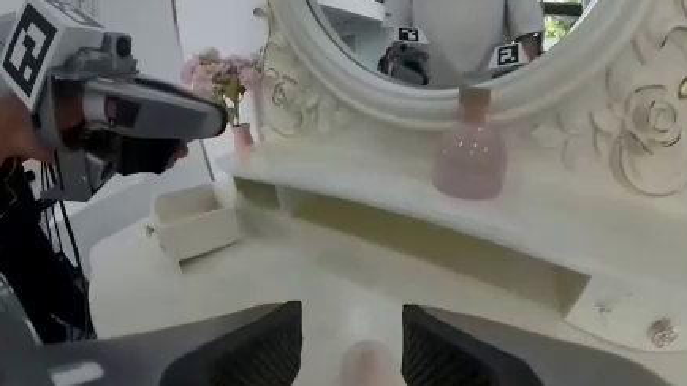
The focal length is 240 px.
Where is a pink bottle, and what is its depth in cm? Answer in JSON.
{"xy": [470, 158], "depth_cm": 21.0}
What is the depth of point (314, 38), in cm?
31.5
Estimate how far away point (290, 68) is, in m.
0.37
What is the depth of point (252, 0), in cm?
36.7
